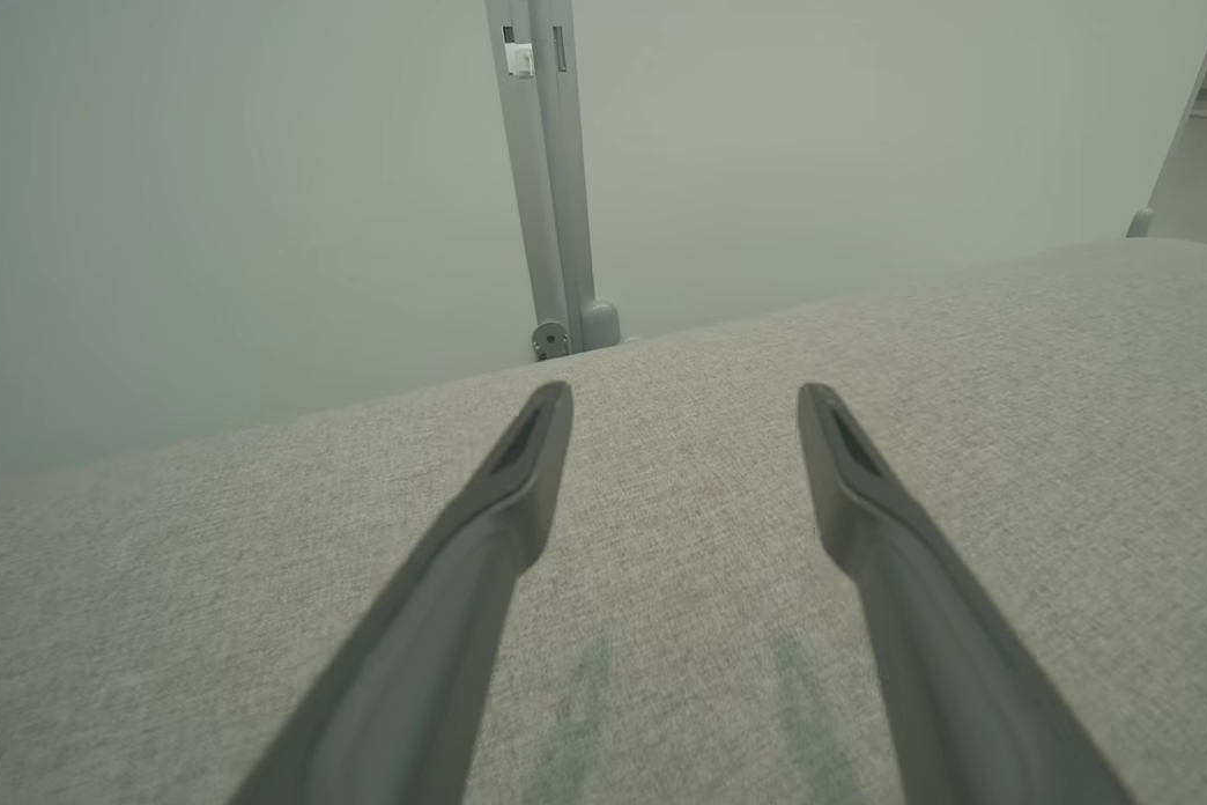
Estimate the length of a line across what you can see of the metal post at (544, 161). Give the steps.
True size ≈ 6.9 cm
Edges: (511, 166), (584, 156)
Size in the image = √((584 − 511)² + (166 − 156)²) = 74 px
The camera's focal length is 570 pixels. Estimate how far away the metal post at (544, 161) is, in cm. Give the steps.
Distance = focal length × true size / size in the image = 570 × 6.9 / 74 = 53.1 cm
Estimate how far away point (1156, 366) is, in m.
0.25
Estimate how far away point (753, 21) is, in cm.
52.8
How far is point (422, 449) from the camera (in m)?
0.21
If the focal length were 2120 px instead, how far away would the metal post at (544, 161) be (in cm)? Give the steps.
Distance = focal length × true size / size in the image = 2120 × 6.9 / 74 = 197.7 cm
